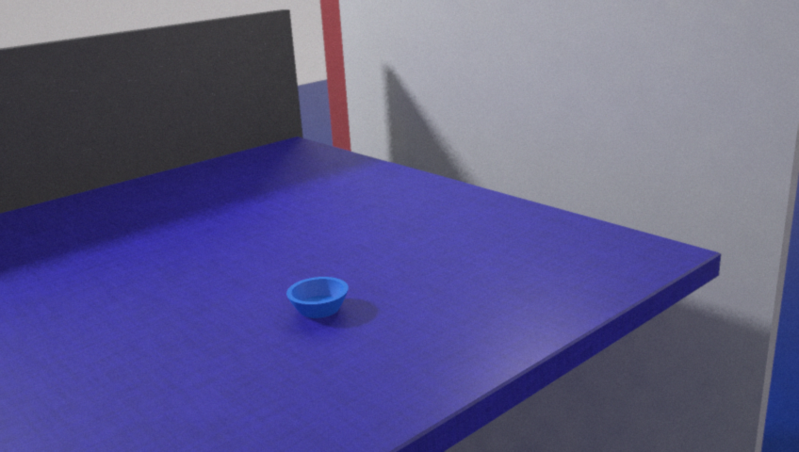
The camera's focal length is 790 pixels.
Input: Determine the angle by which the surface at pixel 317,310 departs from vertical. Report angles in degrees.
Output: 26
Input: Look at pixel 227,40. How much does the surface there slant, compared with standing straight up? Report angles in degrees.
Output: 0
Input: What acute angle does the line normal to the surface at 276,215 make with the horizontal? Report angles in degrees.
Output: 90
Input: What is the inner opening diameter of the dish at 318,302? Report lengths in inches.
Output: 2.0
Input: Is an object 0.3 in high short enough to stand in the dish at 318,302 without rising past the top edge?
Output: Yes
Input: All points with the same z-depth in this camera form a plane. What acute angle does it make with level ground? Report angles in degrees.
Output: 69
